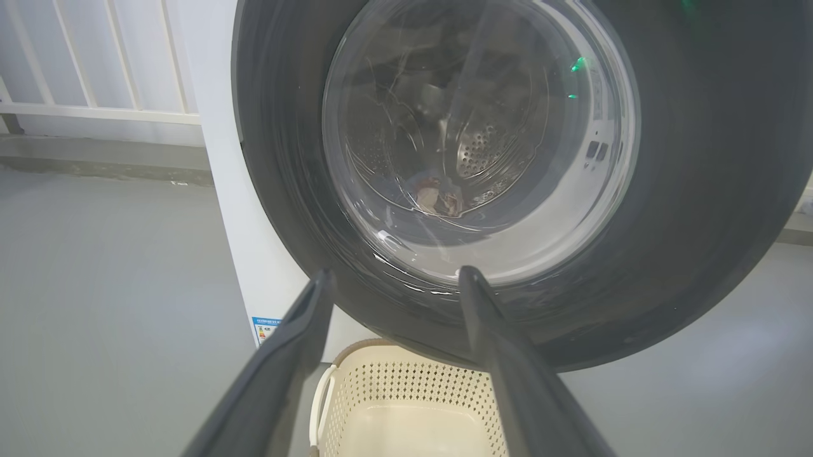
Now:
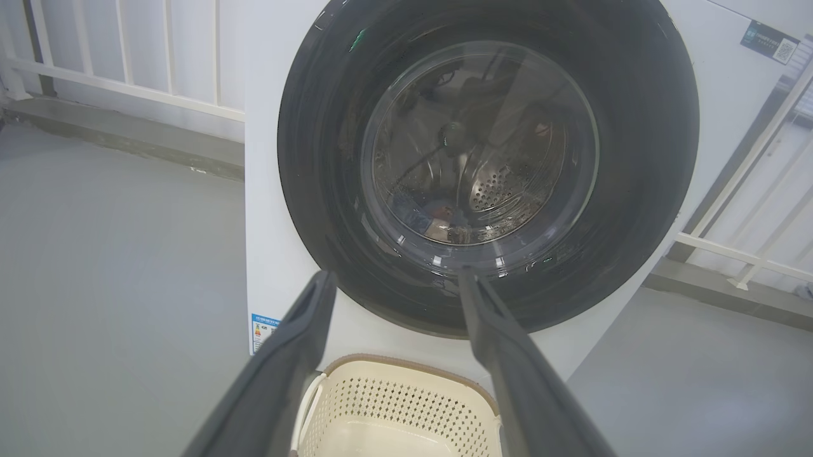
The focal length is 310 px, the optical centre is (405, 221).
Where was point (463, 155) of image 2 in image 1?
[443, 119]
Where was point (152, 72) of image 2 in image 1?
[114, 91]
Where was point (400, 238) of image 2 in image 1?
[387, 217]
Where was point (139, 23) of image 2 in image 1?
[88, 41]
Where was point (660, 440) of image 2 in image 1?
[683, 376]
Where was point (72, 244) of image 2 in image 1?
[65, 278]
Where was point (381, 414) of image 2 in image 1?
[400, 394]
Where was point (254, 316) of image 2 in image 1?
[255, 319]
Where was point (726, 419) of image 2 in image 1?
[747, 345]
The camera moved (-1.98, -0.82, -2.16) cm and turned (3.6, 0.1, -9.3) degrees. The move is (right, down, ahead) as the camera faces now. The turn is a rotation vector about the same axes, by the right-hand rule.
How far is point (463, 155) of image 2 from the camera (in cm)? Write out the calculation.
In image 1: (443, 119)
Lens distortion: small
Corrected for the turn = (443, 119) rotated by (-3.6, -0.1, 9.3) degrees = (456, 147)
Disparity in y = 147 − 155 = -8 px, too small to triangulate
Depth by eye ≈ 41.5 cm
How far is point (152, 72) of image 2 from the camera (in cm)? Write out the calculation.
In image 1: (114, 91)
Lens distortion: too large to triangulate
Depth by eye ≈ 97.5 cm
